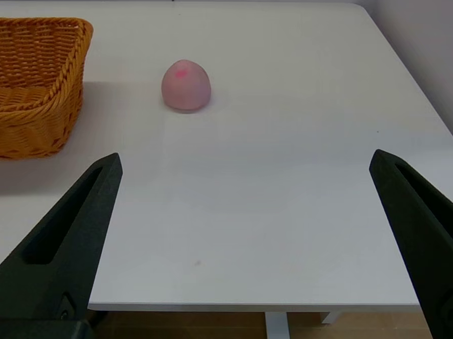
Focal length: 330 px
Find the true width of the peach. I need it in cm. About 6.0 cm
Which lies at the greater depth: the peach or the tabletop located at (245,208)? The peach
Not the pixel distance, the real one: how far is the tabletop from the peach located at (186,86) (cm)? About 16.7 cm
